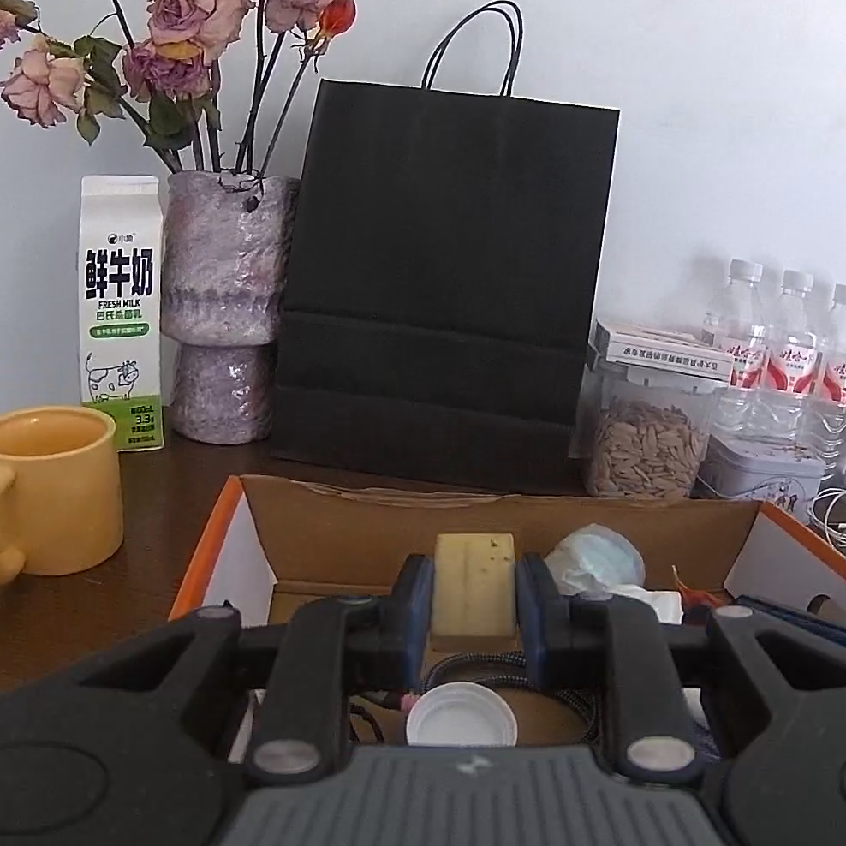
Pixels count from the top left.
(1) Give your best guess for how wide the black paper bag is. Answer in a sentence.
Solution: For the black paper bag, the width is 0.246 m.
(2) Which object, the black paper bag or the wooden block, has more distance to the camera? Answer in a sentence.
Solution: Between the black paper bag and the wooden block, the object deeper in the scene is the black paper bag.
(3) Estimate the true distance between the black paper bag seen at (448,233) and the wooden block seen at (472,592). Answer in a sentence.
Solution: Taking depth into account, the black paper bag seen at (448,233) and the wooden block seen at (472,592) are 0.406 m apart.
